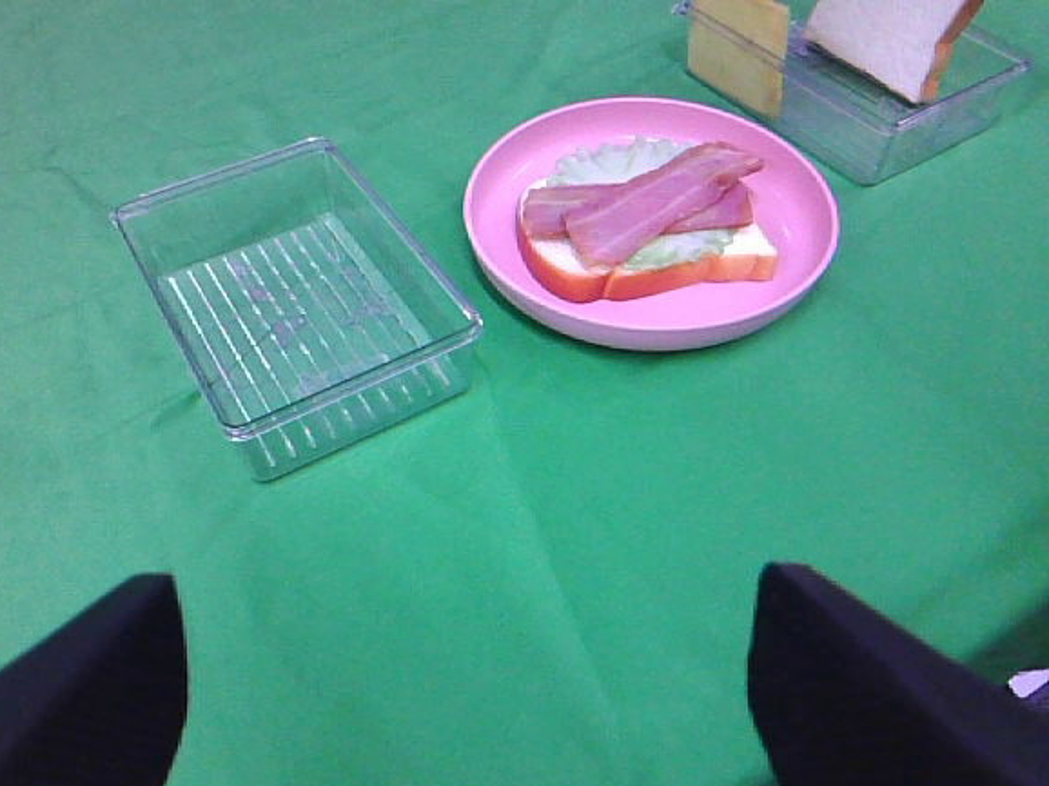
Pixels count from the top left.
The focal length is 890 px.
Q1. If the bread at (897, 40) and the sandwich at (636, 218) were packed into a tray keeping their left-to-right order from the photo, which end would the sandwich at (636, 218) go in, left or right?
A: right
B: left
A1. B

Q2. If the sandwich at (636, 218) should be pushed away from the bread at (897, 40), do the fingers go on its left or right side in the camera image?
A: right
B: left
A2. A

Q3. If someone viewed this photo upside down, would the bread at (897, 40) look lower than the sandwich at (636, 218) to them?
A: no
B: yes
A3. B

